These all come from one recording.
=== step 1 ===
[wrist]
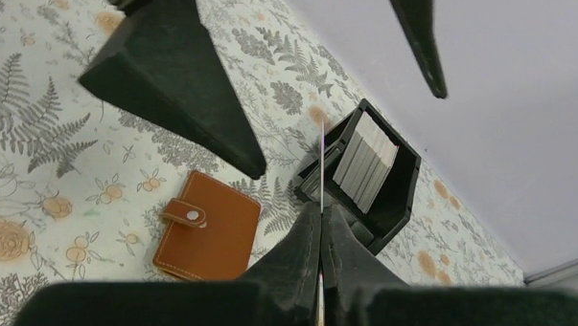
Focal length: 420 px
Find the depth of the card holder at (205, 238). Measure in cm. roughly 36.3 cm
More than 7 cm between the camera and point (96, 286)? no
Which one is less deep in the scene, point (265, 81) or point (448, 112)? point (265, 81)
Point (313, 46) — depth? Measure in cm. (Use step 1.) roughly 72.1 cm
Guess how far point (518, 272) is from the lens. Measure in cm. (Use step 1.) roughly 76.7 cm
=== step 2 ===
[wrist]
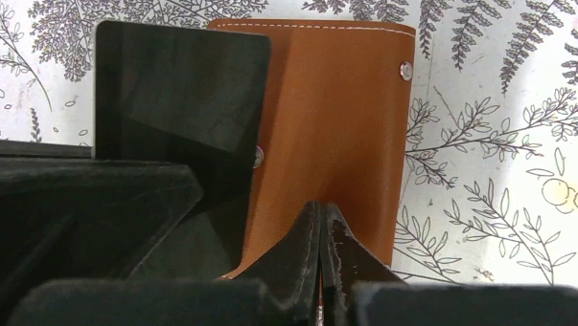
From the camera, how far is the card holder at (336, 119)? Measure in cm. roughly 14.6 cm
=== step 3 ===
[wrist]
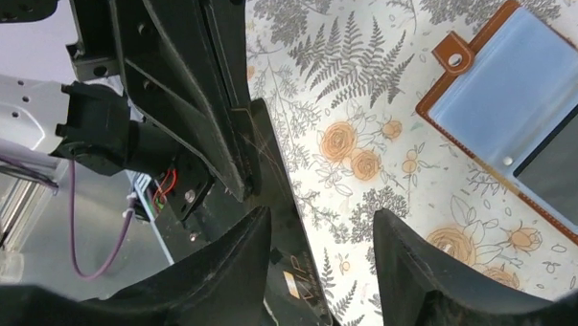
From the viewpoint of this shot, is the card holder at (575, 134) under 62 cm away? yes
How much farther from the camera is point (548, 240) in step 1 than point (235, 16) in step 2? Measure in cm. 58.5 cm
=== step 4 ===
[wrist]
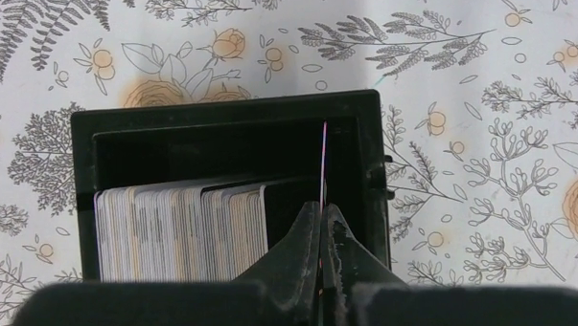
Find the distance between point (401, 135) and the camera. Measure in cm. roughly 23.4 cm
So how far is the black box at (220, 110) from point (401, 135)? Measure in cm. roughly 11.6 cm
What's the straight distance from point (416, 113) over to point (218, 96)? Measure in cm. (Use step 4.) roughly 11.4 cm
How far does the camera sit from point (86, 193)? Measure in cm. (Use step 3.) roughly 71.8 cm
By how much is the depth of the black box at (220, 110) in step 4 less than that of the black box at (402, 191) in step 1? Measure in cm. 34.9 cm
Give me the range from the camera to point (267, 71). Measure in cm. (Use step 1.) roughly 58.6 cm
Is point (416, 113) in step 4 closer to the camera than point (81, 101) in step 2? no
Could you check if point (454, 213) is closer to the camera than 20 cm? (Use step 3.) no
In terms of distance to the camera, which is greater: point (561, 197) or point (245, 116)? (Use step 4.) point (561, 197)
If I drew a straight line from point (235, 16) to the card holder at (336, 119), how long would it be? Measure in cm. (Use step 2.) roughly 6.7 cm
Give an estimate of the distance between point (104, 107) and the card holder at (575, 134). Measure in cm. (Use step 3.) roughly 44.7 cm
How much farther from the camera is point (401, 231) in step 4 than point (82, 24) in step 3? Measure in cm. 5.2 cm
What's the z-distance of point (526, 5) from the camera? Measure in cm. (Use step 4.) roughly 22.8 cm
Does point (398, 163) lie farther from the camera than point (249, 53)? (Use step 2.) yes
